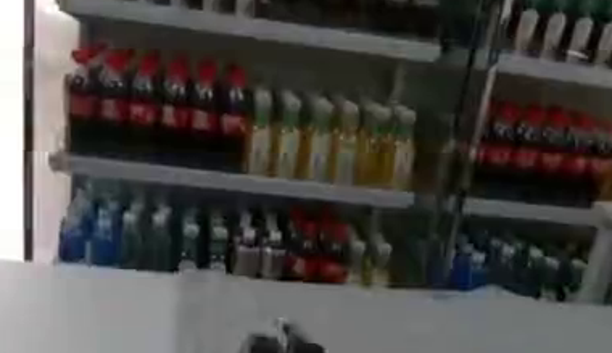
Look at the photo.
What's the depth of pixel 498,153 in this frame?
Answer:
I'd estimate 1.42 meters.
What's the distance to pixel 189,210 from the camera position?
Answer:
Pixel 189,210 sits about 1.42 meters away.
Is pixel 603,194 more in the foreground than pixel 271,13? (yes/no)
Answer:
No
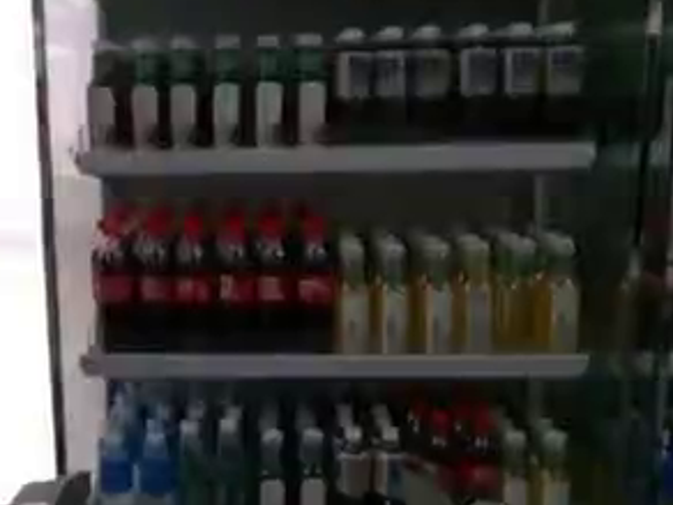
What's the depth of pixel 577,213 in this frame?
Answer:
I'd estimate 1.70 meters.
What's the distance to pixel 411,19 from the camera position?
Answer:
Pixel 411,19 sits about 1.62 meters away.
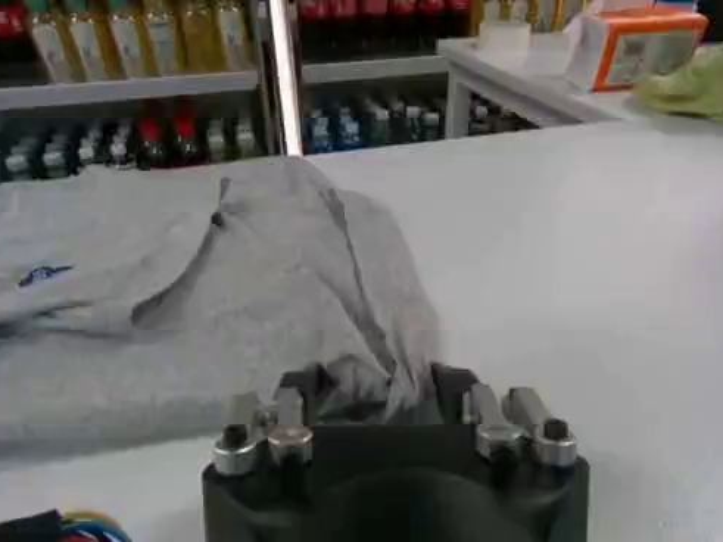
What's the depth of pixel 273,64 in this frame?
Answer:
I'd estimate 1.01 meters.
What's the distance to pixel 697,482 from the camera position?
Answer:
Pixel 697,482 sits about 0.18 meters away.
